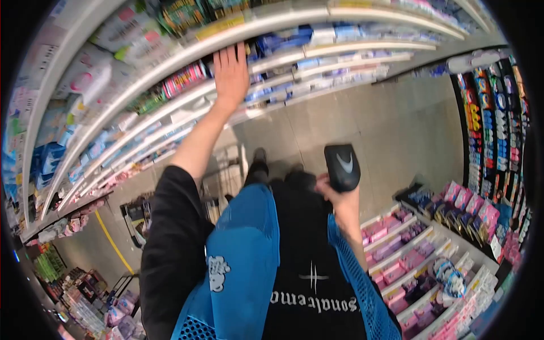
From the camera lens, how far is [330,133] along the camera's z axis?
1441 mm

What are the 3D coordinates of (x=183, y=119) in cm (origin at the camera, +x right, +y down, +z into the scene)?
(-46.4, -25.7, 82.8)

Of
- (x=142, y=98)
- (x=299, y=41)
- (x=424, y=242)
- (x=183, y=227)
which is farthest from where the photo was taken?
(x=424, y=242)

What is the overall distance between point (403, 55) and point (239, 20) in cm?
109.0

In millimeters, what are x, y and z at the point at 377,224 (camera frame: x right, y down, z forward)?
(1056, 551, 1426)

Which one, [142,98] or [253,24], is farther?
[142,98]

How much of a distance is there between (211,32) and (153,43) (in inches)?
4.24

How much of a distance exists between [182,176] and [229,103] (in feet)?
0.62

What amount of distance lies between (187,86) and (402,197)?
2.10m

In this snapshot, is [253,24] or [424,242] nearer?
[253,24]

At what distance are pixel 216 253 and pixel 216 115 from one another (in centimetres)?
26.6

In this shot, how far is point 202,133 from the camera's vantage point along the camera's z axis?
1.076ft

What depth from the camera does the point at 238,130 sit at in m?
1.38

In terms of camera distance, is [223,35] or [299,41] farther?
[299,41]

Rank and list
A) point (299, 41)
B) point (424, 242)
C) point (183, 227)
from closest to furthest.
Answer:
point (183, 227) < point (299, 41) < point (424, 242)

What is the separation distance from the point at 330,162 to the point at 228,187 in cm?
128.9

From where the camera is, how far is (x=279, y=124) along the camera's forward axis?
1.40 meters

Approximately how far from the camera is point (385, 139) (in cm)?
150.4

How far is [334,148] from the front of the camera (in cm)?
32.6

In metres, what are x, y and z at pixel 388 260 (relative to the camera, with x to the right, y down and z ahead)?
(0.943, 0.734, 1.011)

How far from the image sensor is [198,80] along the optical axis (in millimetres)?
397

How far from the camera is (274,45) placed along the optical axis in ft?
1.24

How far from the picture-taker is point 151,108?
418mm
